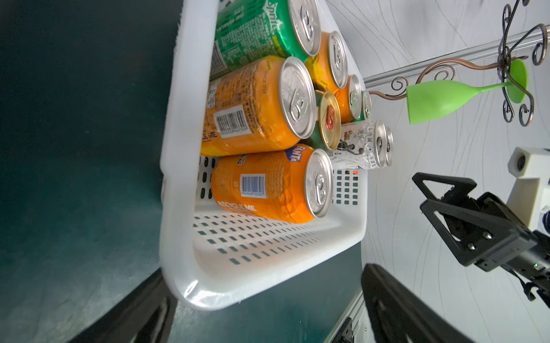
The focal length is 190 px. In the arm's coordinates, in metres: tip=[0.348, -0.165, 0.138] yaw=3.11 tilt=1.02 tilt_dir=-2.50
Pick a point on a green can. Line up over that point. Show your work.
Green can: at (253, 26)
Where the gripper would land: (222, 257)
Gap right in the picture ≈ 0.018 m
Gap up in the picture ≈ 0.150 m
Picture right, in the arm's axes = (cos(yaw), sin(yaw)) = (cos(3.11), sin(3.11)) = (-1.000, 0.032)
Picture up, in the arm's axes = (-sin(yaw), cos(yaw)) = (-0.032, -1.000)
Move = gap right * picture right + gap up * picture up = 0.018 * (-1.000, 0.032) + 0.150 * (-0.032, -1.000) = (-0.023, -0.149) m
New position = tip + move = (0.348, -0.165) + (-0.023, -0.149) = (0.325, -0.314) m
Distance to move = sqrt((-0.023)^2 + (-0.149)^2) = 0.151 m
Lined up before moving (within 0.02 m)? 0.151 >= 0.02, so no
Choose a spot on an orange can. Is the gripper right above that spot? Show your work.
Orange can: at (261, 187)
Where the gripper would land: (222, 257)
Gap right in the picture ≈ 0.041 m
Gap up in the picture ≈ 0.039 m
Picture right, in the arm's axes = (cos(yaw), sin(yaw)) = (cos(3.11), sin(3.11)) = (-1.000, 0.032)
Picture up, in the arm's axes = (-sin(yaw), cos(yaw)) = (-0.032, -1.000)
Move = gap right * picture right + gap up * picture up = 0.041 * (-1.000, 0.032) + 0.039 * (-0.032, -1.000) = (-0.042, -0.038) m
New position = tip + move = (0.348, -0.165) + (-0.042, -0.038) = (0.306, -0.203) m
Distance to move = sqrt((-0.042)^2 + (-0.038)^2) = 0.057 m
Lined up (within 0.02 m)? 0.057 >= 0.02, so no
